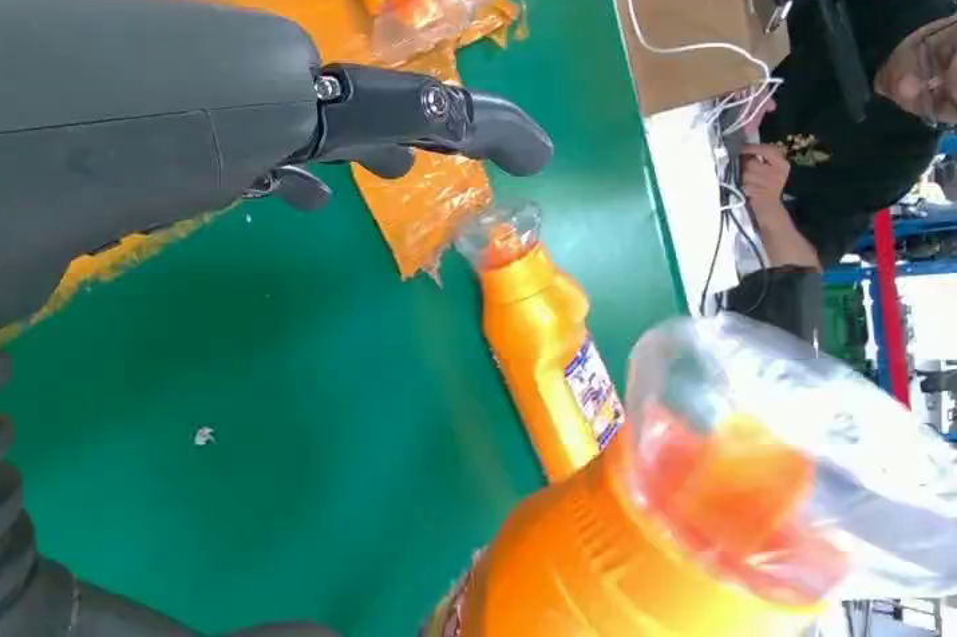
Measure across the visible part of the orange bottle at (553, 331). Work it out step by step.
Actual size ≈ 6.9 cm
Opposite edges: (496, 356), (585, 318)
Size in the image = √((585 - 496)² + (356 - 318)²) = 97 px
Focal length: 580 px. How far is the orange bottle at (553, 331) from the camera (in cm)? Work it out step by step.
Depth = focal length × actual size / size in the image = 580 × 6.9 / 97 = 41.3 cm
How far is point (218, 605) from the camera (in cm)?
27.9
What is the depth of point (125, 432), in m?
0.253
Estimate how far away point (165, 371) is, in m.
0.267
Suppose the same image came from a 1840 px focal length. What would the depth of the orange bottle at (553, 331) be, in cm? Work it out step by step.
Depth = focal length × actual size / size in the image = 1840 × 6.9 / 97 = 130.9 cm
